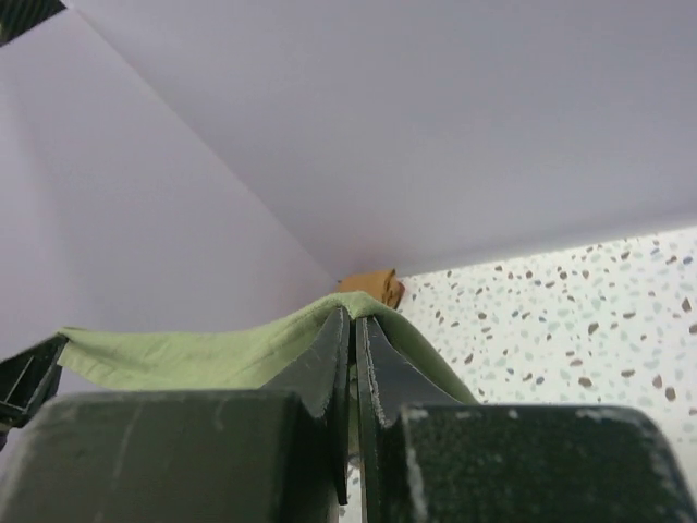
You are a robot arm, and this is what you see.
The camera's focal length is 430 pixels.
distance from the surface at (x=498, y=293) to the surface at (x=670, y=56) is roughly 49.1 cm
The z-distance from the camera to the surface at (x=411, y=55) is 70.9 cm.
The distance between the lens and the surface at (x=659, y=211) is 77.3 cm.
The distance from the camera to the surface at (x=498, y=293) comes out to 90.6 cm.
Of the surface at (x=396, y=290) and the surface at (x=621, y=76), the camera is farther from the surface at (x=396, y=290).
